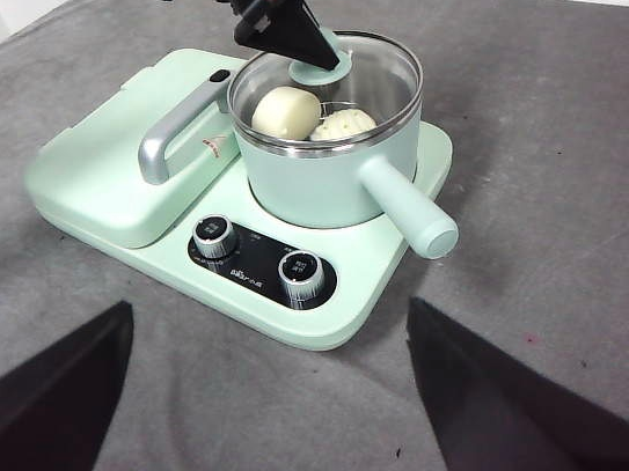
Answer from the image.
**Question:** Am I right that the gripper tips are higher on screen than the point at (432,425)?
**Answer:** yes

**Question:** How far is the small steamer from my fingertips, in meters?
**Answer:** 0.277

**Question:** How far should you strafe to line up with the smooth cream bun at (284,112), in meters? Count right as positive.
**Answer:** 0.014

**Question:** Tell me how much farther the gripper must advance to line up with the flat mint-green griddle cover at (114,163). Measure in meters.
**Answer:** 0.358

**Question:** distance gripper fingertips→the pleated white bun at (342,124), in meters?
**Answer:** 0.314

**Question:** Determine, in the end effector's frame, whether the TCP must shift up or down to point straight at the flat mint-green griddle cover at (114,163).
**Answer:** down

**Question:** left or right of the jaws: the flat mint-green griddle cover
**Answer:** left

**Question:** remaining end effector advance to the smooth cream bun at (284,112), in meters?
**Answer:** 0.330

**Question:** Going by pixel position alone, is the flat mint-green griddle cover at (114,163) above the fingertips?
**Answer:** yes

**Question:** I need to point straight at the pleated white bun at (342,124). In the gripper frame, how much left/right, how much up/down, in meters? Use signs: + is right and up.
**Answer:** (0.060, -0.029)

